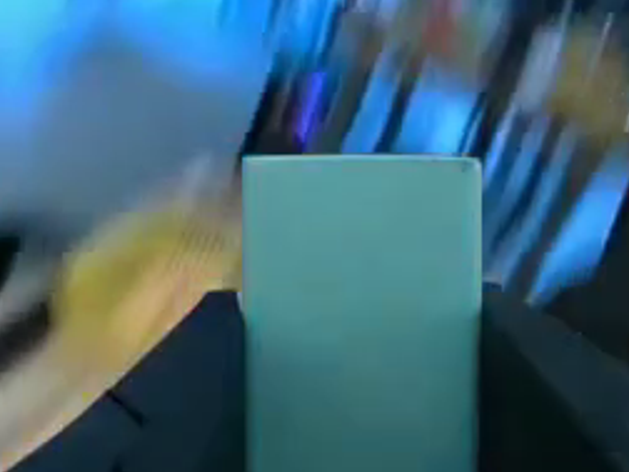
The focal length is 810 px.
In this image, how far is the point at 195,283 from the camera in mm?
610

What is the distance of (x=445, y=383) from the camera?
3.74 inches

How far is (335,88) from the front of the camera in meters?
2.887

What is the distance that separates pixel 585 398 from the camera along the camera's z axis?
7.6cm

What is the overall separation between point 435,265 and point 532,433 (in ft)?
0.077

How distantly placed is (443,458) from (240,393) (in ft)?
0.080

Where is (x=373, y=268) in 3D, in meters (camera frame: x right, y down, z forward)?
(0.007, 0.004, 0.096)

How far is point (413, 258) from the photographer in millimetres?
97

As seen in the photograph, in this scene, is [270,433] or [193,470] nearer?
[193,470]

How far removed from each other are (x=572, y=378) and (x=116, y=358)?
508 millimetres

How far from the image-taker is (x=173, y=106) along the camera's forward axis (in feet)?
10.008

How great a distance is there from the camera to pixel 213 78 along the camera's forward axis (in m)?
3.413

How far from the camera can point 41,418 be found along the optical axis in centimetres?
49.0

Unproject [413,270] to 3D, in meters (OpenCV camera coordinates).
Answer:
(0.011, 0.004, 0.096)

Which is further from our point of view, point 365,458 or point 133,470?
point 365,458

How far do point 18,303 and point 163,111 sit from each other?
251.7 centimetres

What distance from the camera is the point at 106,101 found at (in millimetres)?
2877

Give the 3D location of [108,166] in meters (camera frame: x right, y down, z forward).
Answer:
(-0.648, -0.220, 2.501)

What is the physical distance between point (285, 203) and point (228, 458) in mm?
29

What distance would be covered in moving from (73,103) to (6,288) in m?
2.331
